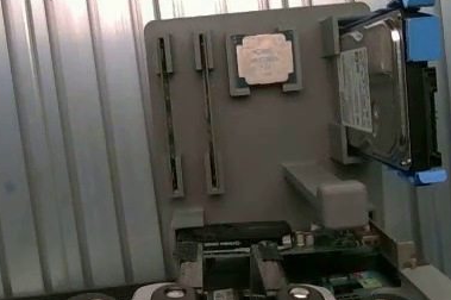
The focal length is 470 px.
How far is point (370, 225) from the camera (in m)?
0.374
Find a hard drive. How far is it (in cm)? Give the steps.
Position in the image: (387, 79)
Opposite edges: (387, 8), (392, 166)
Size in pixels = sqrt((392 - 387)**2 + (166 - 8)**2) = 158 px
True size ~ 10.4 cm
Depth = focal length * true size / size in pixels = 470 * 10.4 / 158 = 30.9 cm
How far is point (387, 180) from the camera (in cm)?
44.1
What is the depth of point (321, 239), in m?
0.372
